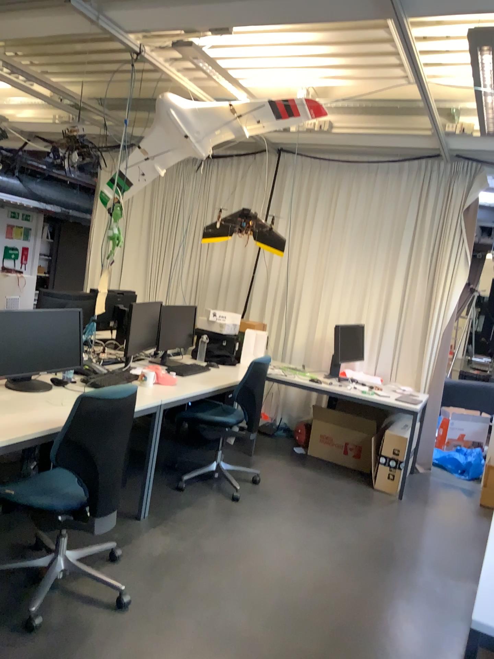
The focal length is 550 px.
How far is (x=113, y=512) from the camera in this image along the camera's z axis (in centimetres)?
245

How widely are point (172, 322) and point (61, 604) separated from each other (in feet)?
8.45

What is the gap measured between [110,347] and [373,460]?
7.54ft

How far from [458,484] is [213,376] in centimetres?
251

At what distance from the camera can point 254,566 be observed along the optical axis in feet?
9.64

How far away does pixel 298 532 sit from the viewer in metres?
3.42

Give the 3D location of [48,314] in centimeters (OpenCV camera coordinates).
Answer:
(-113, -8, 310)

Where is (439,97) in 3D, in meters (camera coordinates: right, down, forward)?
(1.47, -1.75, 4.19)

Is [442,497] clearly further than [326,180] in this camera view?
No

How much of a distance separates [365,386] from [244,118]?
2.33m

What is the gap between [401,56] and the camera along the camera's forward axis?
3572mm

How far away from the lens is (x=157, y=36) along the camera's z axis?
3316mm

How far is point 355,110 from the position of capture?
4523 mm

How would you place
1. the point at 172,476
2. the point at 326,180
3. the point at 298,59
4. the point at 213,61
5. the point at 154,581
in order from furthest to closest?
the point at 326,180
the point at 298,59
the point at 172,476
the point at 213,61
the point at 154,581

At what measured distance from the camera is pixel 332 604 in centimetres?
270

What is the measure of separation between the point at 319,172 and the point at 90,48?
2267 millimetres

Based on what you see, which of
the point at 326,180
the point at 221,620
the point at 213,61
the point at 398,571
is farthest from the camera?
the point at 326,180

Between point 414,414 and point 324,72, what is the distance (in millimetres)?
2802

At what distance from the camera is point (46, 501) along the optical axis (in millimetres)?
2359

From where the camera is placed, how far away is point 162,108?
3.68m

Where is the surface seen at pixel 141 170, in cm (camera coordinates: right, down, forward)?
(-84, -124, 432)

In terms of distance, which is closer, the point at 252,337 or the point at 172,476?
the point at 172,476

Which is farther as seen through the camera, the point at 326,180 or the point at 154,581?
the point at 326,180
